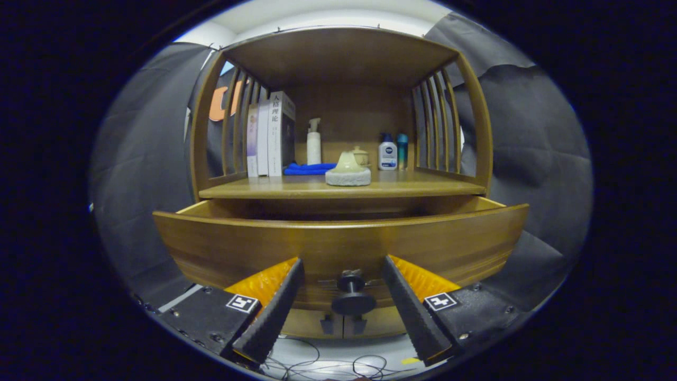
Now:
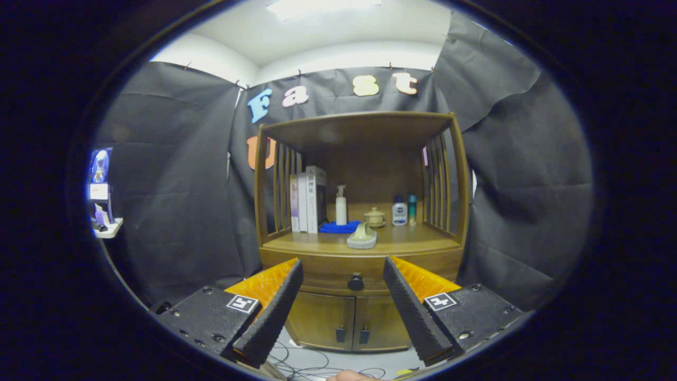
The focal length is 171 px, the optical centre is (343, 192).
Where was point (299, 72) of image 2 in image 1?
[277, 29]
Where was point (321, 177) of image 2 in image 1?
[289, 108]
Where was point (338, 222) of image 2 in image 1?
[310, 162]
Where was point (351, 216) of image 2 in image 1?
[326, 156]
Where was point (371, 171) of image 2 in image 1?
[351, 106]
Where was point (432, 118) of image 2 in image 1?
[434, 46]
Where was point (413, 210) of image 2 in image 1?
[404, 153]
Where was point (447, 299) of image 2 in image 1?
on the gripper
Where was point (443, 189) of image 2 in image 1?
[446, 124]
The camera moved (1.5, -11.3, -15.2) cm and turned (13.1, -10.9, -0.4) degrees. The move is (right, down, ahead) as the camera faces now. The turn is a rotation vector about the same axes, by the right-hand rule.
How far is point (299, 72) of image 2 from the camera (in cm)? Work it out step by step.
Match in image 1: (277, 29)
Lens distortion: too large to triangulate
Depth by eye ≈ 119.3 cm
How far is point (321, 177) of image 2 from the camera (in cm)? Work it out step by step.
Match in image 1: (289, 108)
Lens distortion: too large to triangulate
Depth by eye ≈ 67.3 cm
